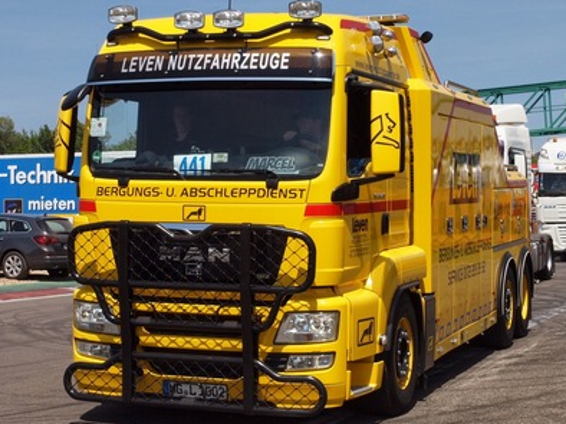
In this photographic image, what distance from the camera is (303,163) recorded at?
307 inches

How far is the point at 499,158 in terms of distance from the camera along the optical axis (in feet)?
43.3

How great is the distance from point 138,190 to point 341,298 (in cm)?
168

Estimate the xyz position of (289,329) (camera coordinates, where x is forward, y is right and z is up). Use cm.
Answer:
(765, 4, -81)

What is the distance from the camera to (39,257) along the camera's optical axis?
84.0 ft

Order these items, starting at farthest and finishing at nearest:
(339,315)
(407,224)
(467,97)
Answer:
(467,97) → (407,224) → (339,315)

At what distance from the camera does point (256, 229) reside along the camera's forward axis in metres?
7.54

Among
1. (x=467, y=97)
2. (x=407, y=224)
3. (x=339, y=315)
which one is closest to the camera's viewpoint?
(x=339, y=315)

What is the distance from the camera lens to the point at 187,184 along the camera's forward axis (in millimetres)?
7939

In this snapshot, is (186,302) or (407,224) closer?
(186,302)

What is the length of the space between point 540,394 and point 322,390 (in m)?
3.03

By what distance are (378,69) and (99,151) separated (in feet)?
7.45

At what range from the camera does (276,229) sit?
7491 mm

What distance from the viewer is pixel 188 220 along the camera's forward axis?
7.86 m

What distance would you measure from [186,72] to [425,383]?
350 centimetres

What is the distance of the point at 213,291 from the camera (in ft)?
25.2

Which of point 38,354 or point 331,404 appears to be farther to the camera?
point 38,354

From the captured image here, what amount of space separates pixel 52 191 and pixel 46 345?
28934mm

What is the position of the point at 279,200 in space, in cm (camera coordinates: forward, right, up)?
(768, -2, 8)

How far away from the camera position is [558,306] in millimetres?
18377

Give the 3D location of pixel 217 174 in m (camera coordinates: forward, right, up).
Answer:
(7.90, -0.46, 0.27)

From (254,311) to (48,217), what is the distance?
19446 mm

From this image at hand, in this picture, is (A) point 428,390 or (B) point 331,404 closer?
(B) point 331,404
